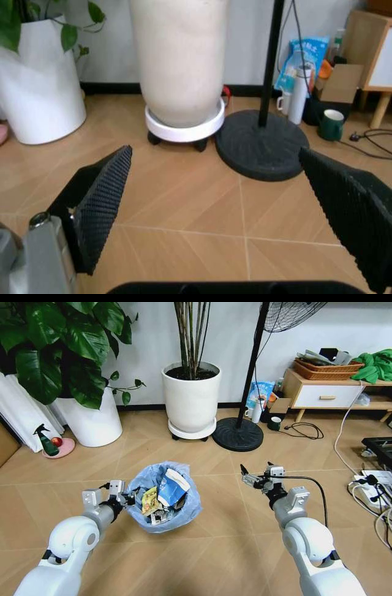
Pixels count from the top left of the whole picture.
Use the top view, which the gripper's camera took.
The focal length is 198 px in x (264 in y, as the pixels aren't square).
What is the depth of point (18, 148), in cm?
99.7
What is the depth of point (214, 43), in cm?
76.1
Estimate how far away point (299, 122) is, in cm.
105.5
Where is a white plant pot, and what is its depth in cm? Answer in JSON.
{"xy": [181, 57], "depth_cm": 73.0}
